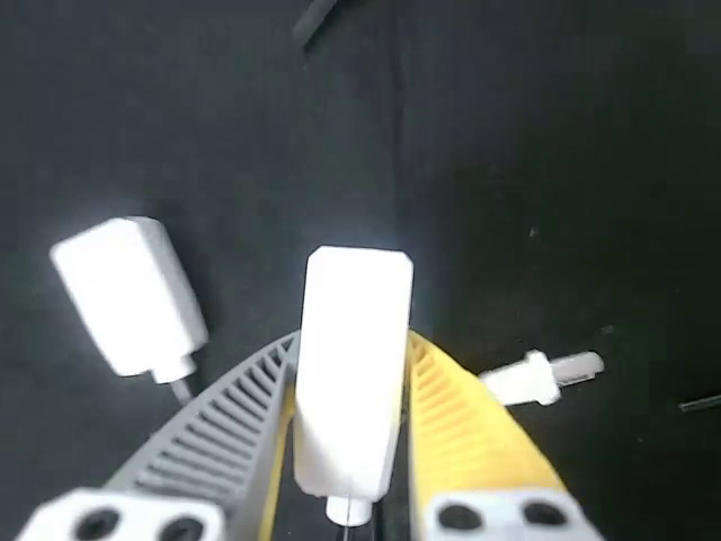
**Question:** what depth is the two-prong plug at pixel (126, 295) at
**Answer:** roughly 16.2cm

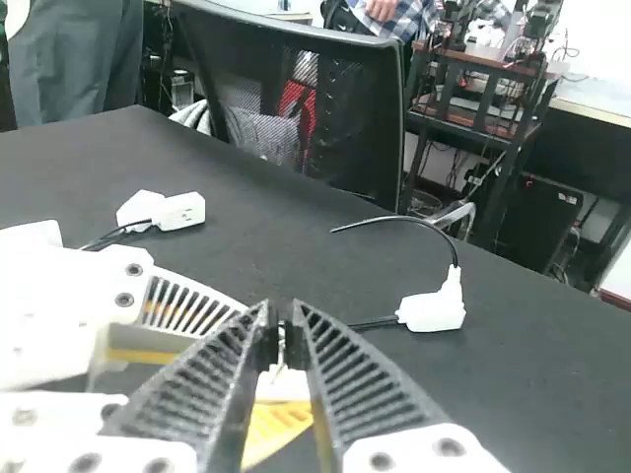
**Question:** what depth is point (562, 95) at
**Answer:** roughly 143.1cm

